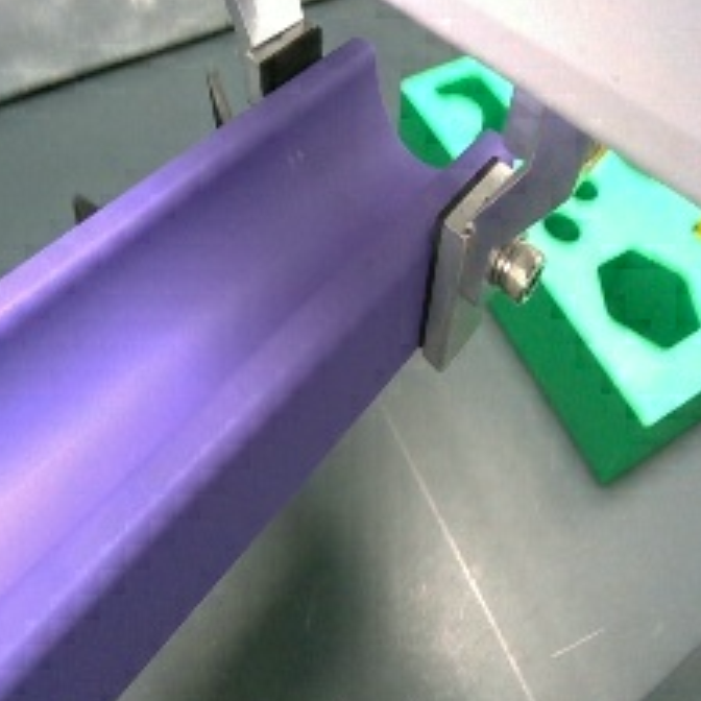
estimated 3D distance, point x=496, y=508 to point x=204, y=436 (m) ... 0.20
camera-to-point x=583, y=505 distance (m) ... 0.26
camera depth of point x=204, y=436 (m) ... 0.09
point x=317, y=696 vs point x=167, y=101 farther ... point x=167, y=101
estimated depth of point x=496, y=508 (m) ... 0.25
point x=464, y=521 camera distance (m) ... 0.25
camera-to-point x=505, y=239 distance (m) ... 0.12
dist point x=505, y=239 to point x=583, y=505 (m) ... 0.18
